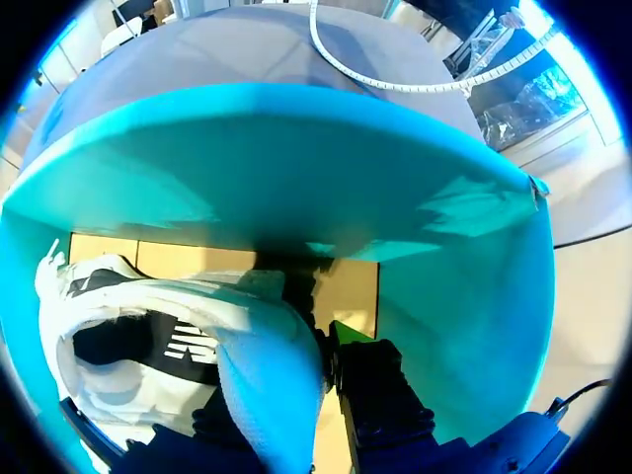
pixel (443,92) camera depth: 9.6 inches.
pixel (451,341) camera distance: 2.9 inches.
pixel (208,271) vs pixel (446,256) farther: Pixel (208,271).
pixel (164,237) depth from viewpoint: 4.9 inches.
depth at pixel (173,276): 5.5 inches.
